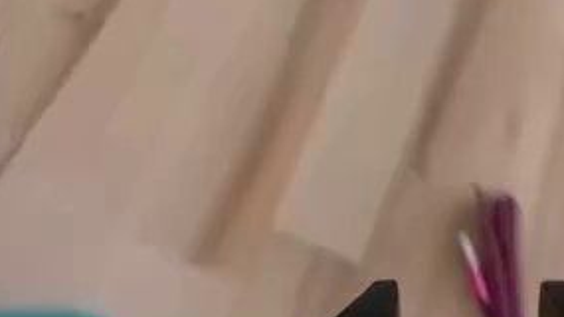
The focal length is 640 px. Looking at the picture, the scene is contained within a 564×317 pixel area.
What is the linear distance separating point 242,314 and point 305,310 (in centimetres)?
2.4

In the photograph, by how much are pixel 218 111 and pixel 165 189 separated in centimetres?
4.0

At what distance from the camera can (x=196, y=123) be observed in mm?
271

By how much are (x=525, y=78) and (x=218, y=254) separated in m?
0.179

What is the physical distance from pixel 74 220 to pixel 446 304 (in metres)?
0.146

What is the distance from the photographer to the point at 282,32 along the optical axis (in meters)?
0.296

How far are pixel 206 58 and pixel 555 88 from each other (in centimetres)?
17.5

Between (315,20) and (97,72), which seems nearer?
(97,72)

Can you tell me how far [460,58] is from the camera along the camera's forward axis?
311 millimetres

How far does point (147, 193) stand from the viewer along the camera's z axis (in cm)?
25.6

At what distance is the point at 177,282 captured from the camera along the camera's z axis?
9.62 inches

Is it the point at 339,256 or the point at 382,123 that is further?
the point at 382,123

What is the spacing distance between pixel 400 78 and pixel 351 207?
0.232 feet

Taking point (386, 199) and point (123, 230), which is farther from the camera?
point (386, 199)

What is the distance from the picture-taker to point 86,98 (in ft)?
0.874

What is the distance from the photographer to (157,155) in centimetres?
26.3

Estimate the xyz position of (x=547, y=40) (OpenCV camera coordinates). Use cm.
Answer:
(14.2, -6.4, 32.7)

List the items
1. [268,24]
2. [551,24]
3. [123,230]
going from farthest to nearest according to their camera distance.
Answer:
[551,24]
[268,24]
[123,230]

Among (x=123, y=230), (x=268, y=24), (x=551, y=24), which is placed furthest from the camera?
(x=551, y=24)

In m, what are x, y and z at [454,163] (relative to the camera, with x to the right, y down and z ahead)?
(0.079, 0.002, 0.286)

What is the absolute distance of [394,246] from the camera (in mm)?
265

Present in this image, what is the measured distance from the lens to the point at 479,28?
0.321 metres

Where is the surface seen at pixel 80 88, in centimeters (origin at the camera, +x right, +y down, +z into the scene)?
(-7.5, -2.6, 26.8)
